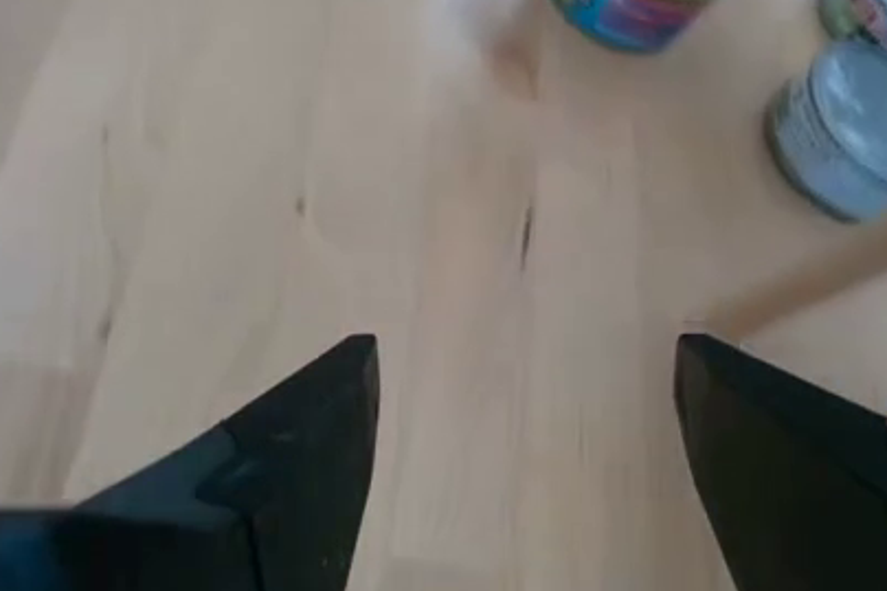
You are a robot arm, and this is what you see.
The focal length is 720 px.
| distance camera to the tin located at column 861, row 132 | 31.9 cm |
| horizontal and vertical gripper correction for the blue-and-red-labelled can located at column 631, row 18 | Right: 6.8 cm, then up: 4.6 cm |
| hand lateral shift for the tin located at column 861, row 132 | Right: 17.2 cm |
| the blue-and-red-labelled can located at column 631, row 18 forward offset from the jaw tips along the tool axis | 24.3 cm |
